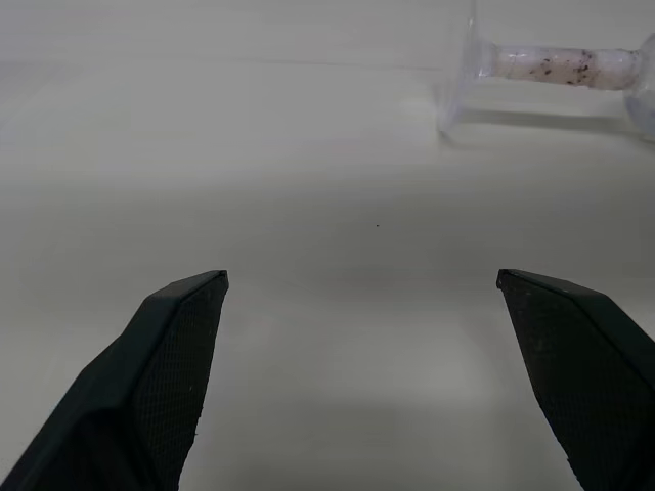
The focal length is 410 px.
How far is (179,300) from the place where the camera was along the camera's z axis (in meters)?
0.074

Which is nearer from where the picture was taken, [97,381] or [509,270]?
[97,381]

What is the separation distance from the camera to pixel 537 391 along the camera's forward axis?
85 mm

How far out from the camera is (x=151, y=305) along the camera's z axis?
7.3cm

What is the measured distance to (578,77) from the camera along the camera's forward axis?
18.1cm

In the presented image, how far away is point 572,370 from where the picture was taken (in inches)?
2.87

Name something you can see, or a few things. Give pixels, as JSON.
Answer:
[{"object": "wine glass", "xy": [553, 68]}]

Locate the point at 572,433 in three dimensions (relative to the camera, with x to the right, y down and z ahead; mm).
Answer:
(46, 34, 73)

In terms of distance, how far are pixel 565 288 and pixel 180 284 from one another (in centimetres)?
7.9

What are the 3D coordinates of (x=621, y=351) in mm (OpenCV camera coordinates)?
(47, 17, 62)

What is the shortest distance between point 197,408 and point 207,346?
1.3cm

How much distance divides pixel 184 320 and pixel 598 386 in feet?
0.237

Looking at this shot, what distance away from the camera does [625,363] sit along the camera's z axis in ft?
0.200

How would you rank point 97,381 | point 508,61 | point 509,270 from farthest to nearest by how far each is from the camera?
point 508,61 → point 509,270 → point 97,381

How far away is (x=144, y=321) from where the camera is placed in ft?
0.226

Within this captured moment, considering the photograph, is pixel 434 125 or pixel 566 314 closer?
pixel 566 314

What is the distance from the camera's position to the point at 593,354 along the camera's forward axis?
0.222ft

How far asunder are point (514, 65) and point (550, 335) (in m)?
0.148
